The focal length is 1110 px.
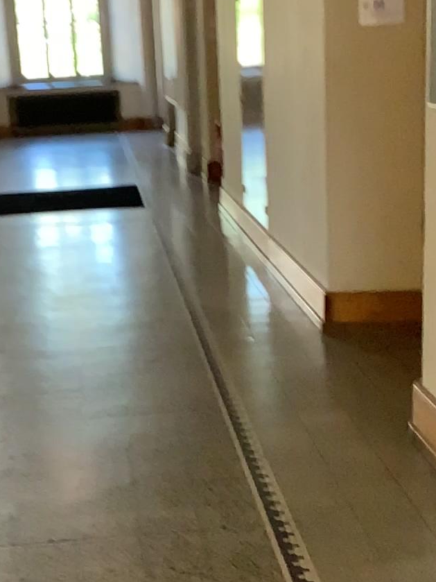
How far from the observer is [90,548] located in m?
3.41

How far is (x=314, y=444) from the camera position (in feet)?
13.8

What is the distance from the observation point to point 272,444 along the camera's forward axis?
4.22m

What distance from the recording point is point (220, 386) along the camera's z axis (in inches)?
193
